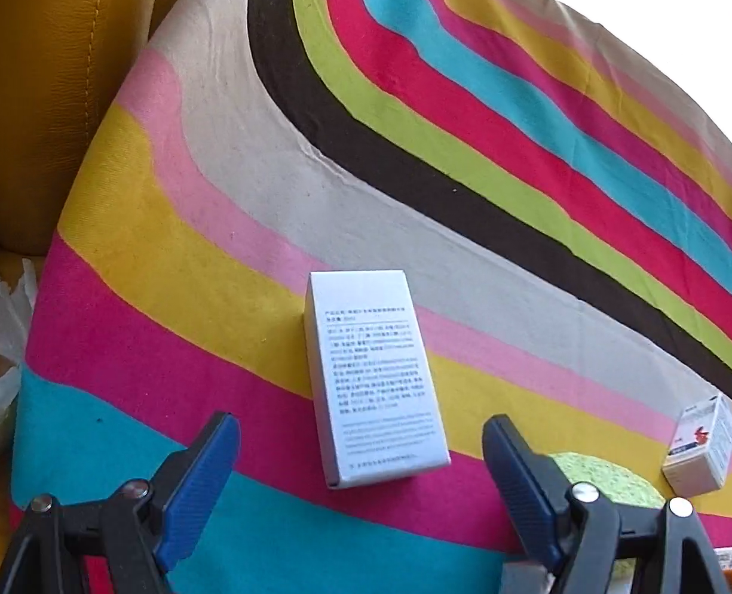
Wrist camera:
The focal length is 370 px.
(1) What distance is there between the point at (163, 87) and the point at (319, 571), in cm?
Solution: Around 19.3 centimetres.
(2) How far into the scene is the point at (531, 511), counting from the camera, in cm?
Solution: Around 7.2 centimetres.
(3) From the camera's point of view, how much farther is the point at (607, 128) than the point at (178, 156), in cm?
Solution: Around 17.6 centimetres.
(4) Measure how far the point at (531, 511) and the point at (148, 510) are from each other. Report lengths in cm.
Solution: Around 9.1 centimetres.
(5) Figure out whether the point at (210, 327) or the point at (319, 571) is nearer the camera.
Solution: The point at (319, 571).
